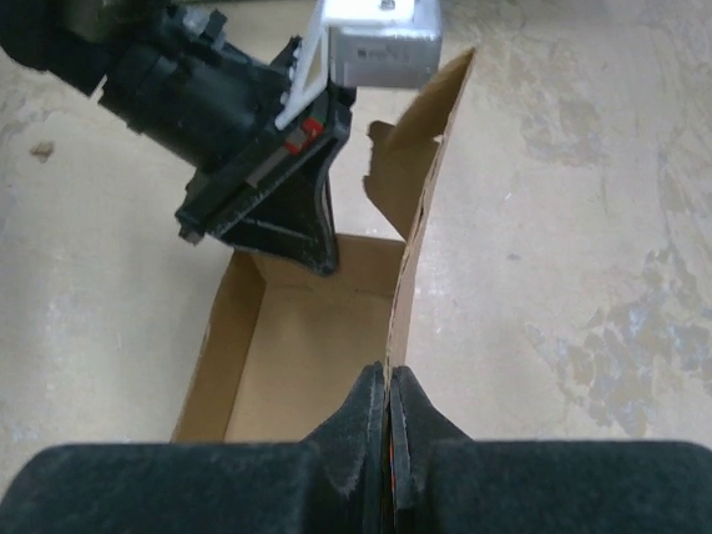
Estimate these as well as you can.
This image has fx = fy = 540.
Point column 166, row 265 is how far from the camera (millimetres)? Around 368 mm.
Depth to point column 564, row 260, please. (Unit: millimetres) Point column 564, row 260 sits about 416 mm away.
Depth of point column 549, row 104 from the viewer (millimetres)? 473 mm, roughly.
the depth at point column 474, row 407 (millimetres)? Maybe 363 mm.
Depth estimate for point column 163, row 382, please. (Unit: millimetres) Somewhere near 341 mm.
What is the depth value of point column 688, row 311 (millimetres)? Around 418 mm.
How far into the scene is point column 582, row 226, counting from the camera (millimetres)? 431 mm from the camera.
